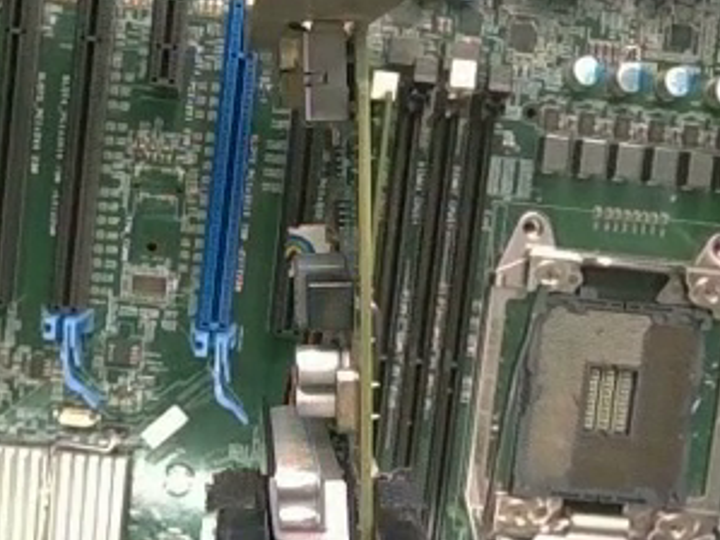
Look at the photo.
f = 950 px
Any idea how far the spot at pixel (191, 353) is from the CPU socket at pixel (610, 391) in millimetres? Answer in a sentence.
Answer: A straight line from the spot at pixel (191, 353) to the CPU socket at pixel (610, 391) would be 121 mm long.
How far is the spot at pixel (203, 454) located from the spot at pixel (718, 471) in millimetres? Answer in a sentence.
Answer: The 3D distance between the spot at pixel (203, 454) and the spot at pixel (718, 471) comes to 151 mm.
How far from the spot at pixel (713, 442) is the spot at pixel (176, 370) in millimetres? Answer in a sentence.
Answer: In the real scene, the spot at pixel (176, 370) and the spot at pixel (713, 442) are separated by 158 mm, point to point.
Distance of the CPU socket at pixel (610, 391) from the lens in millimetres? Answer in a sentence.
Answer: The CPU socket at pixel (610, 391) has a depth from the camera of 284 mm.
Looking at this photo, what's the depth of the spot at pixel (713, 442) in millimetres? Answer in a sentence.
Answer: From the viewpoint of this photo, the spot at pixel (713, 442) is 290 mm away.
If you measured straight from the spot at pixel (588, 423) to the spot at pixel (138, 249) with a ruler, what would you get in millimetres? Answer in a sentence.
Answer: distance from the spot at pixel (588, 423) to the spot at pixel (138, 249) is roughly 139 mm
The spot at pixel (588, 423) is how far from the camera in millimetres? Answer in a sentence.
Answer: The distance between the lens and the spot at pixel (588, 423) is 284 mm.
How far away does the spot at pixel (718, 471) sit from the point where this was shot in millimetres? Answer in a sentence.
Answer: The range from the camera to the spot at pixel (718, 471) is 291 mm.
